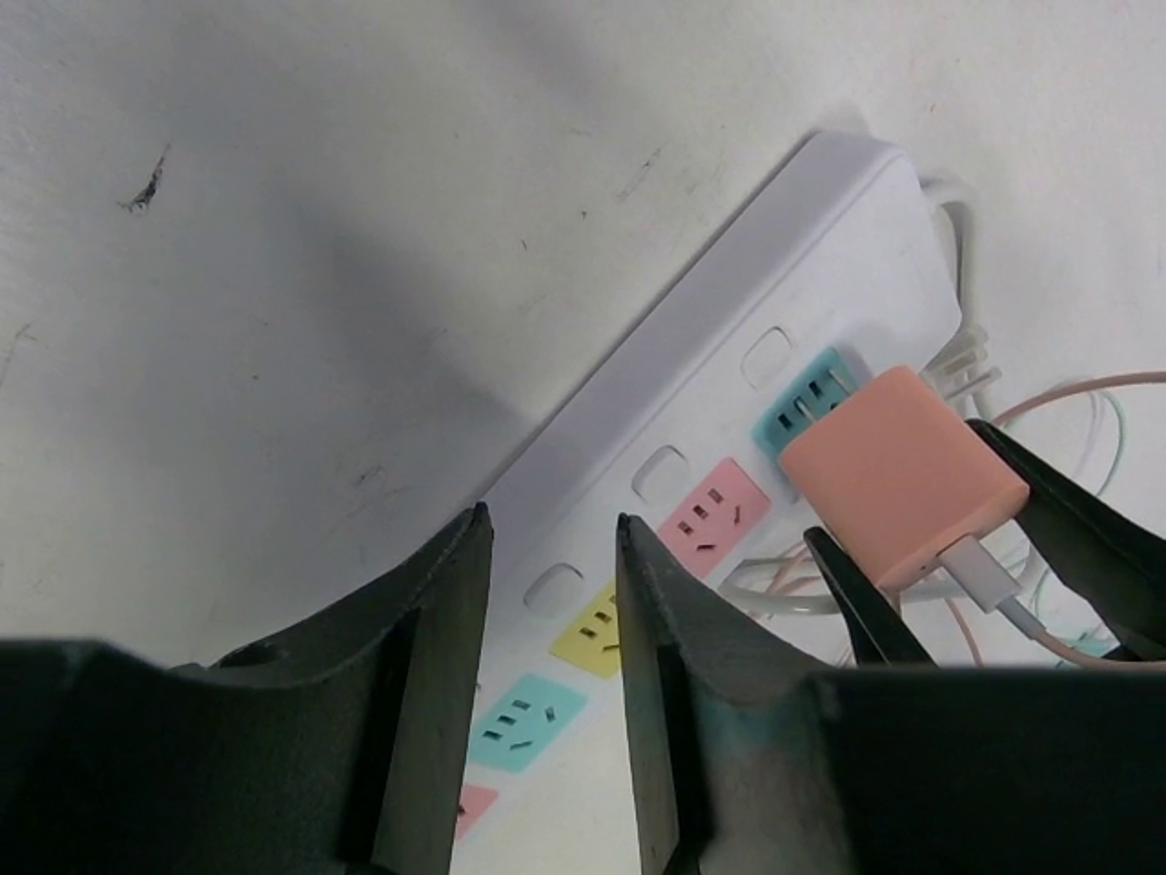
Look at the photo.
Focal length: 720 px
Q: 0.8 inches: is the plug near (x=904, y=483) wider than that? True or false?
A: true
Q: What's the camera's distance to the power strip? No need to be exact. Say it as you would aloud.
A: seven inches
